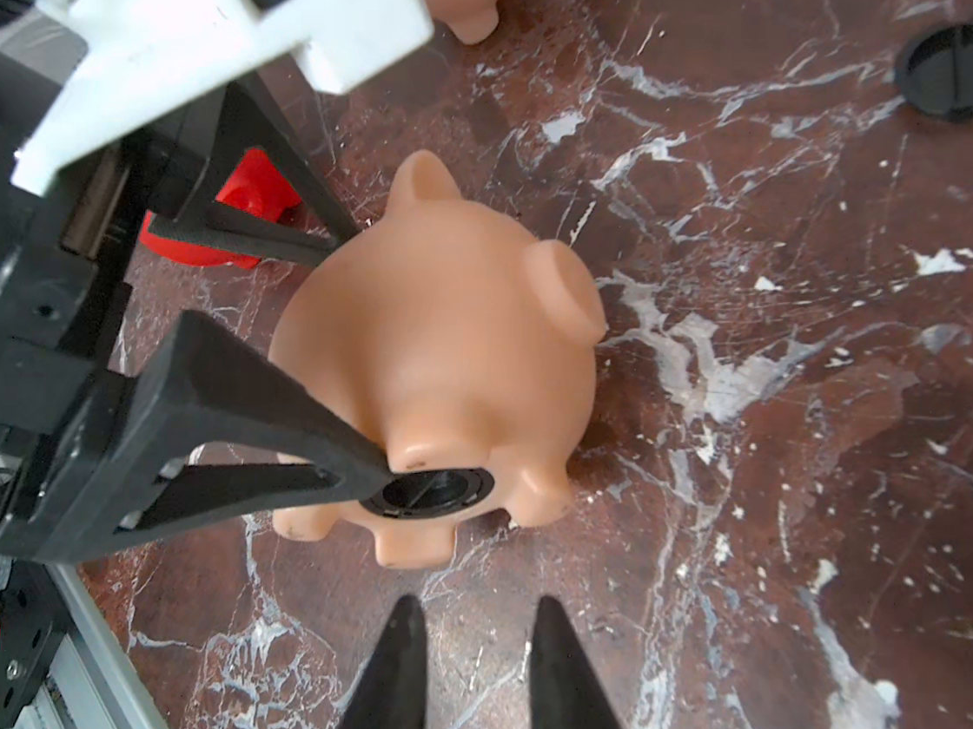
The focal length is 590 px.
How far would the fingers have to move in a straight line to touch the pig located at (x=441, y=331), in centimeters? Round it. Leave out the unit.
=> 9
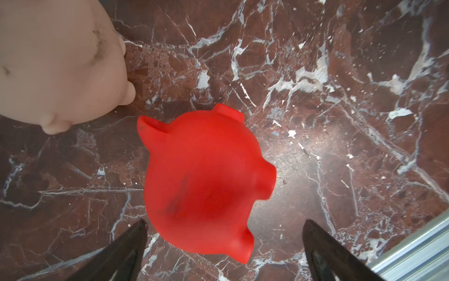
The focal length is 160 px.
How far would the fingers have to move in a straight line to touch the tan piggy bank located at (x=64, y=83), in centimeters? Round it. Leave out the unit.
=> 14
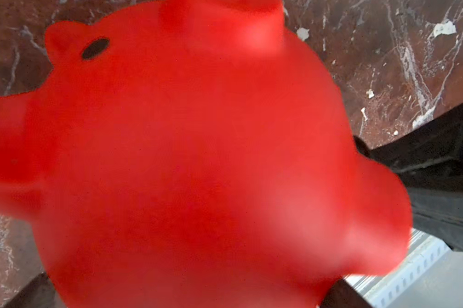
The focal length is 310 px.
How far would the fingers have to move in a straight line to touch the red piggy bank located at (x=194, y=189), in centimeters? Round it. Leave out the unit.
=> 4
